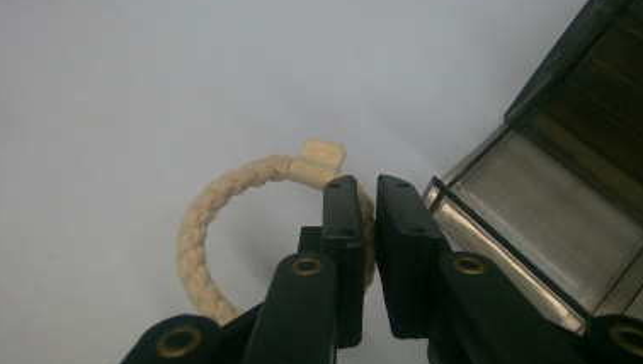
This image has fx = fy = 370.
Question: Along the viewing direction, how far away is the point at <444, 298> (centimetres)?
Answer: Roughly 6.3 cm.

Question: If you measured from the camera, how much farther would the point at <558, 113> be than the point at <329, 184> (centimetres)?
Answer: by 8.8 cm

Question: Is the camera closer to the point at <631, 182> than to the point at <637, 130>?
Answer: no

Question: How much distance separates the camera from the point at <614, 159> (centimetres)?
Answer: It's about 16.6 cm away.

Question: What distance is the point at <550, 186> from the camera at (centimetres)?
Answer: It's 16.5 cm away.

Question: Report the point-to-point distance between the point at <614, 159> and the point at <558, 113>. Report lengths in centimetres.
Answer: Roughly 3.2 cm in a straight line.

